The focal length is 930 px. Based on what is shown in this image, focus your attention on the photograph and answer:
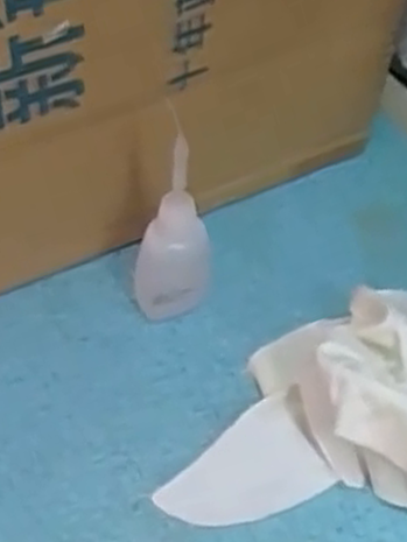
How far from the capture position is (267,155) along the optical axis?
0.458 metres

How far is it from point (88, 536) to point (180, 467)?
47 mm

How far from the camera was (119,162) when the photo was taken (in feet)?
1.318

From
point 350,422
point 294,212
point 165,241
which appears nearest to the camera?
point 350,422

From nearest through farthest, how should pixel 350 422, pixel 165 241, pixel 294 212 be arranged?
pixel 350 422 → pixel 165 241 → pixel 294 212

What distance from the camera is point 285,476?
374 millimetres

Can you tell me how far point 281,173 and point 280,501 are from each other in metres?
0.178

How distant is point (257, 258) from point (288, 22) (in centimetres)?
11.4

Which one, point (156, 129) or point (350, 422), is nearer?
point (350, 422)

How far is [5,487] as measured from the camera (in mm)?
366

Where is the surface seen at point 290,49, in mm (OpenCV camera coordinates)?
(38, -95, 406)

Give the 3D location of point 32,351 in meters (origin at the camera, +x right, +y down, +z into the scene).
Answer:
(-0.076, 0.036, 0.410)

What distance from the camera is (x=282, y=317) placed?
427mm

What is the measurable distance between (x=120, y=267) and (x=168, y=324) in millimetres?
38

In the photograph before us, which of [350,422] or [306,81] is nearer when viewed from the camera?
[350,422]

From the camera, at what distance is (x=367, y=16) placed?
416mm

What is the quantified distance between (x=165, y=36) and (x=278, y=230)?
0.136 metres

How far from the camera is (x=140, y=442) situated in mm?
383

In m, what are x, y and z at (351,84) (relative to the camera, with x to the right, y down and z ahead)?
(0.070, -0.087, 0.442)

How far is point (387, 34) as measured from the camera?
433 millimetres

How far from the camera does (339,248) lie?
0.463m
